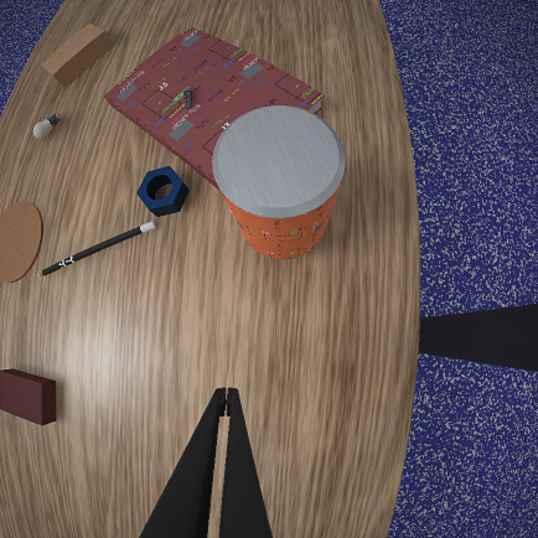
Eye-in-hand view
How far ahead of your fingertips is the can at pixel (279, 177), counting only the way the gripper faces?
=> 0.8 inches
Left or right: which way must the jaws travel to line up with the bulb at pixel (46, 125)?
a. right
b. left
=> b
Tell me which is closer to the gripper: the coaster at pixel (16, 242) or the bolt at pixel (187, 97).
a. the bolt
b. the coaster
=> a
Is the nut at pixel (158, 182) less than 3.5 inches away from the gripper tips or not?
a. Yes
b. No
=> b
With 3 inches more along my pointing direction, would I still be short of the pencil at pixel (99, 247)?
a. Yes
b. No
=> a
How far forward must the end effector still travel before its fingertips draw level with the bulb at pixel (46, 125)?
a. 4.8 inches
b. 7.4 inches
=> b
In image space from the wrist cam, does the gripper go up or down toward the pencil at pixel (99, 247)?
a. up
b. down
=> a
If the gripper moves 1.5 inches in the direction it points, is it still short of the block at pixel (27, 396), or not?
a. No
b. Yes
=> b
